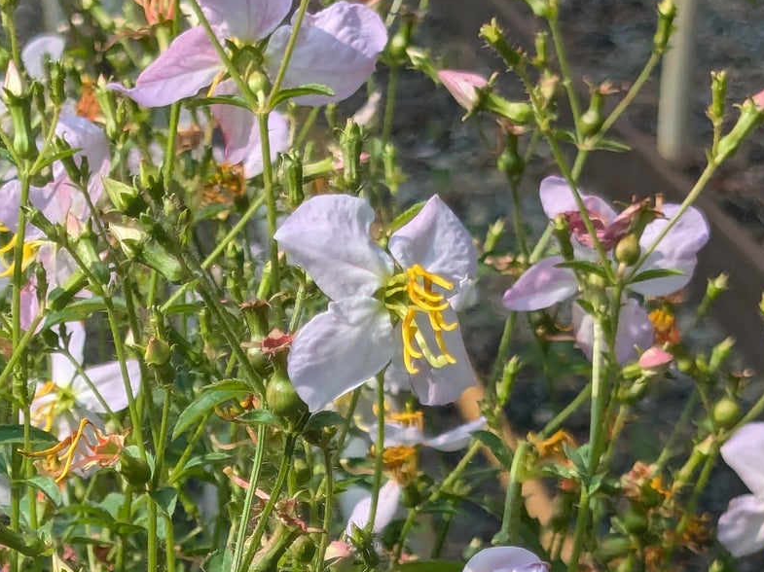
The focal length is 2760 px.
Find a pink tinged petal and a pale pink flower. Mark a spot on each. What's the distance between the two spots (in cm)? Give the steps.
Pink tinged petal: at (330, 52), depth ≈ 53.8 cm
Pale pink flower: at (258, 17), depth ≈ 52.8 cm
Gap across the image ≈ 1.5 cm
Depth gap = 53.8 - 52.8 = 1.0 cm
Straight-line distance = sqrt(gap across the image^2 + depth gap^2) = sqrt(1.5^2 + 1.0^2) = 1.8 cm
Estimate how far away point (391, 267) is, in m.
0.517
